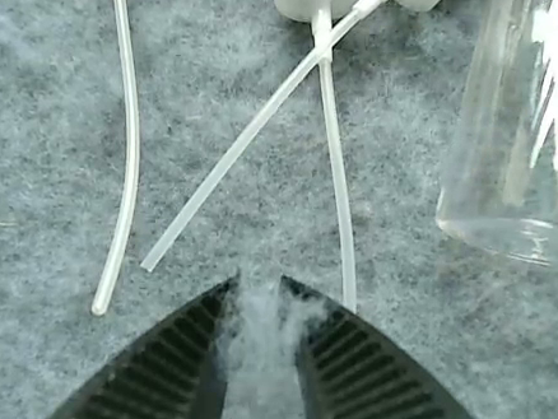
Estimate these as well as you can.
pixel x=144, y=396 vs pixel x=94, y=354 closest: Pixel x=144, y=396
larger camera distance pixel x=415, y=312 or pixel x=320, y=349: Pixel x=415, y=312
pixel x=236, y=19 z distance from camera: 16 centimetres
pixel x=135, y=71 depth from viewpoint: 16 centimetres
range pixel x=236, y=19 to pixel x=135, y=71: 3 centimetres
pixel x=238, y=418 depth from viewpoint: 14 centimetres
